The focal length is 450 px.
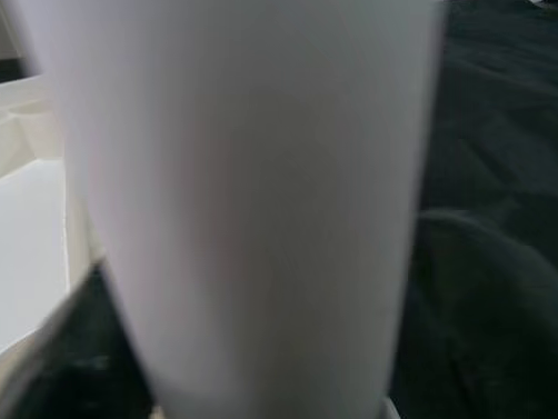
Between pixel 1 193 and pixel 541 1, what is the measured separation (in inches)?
22.07

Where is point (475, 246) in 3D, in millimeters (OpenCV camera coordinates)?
(31, 6, 73)

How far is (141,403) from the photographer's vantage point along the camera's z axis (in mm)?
63

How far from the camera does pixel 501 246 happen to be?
0.235ft

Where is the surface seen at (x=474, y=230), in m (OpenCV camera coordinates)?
(0.033, 0.003, 0.076)

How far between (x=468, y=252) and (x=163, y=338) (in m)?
0.049

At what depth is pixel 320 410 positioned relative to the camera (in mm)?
63

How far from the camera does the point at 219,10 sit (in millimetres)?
42

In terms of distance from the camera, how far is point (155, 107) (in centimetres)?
4.7

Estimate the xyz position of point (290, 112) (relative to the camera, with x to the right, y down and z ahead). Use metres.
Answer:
(0.001, -0.010, 0.047)

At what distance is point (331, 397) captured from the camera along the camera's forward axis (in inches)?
2.45

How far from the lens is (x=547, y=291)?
2.54 inches

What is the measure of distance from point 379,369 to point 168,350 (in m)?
0.030

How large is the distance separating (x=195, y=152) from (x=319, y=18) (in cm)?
1.9

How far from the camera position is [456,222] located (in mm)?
86

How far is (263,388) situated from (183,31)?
4.5 centimetres

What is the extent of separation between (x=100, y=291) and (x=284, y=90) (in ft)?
0.134

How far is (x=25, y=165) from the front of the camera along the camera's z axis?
0.325 m
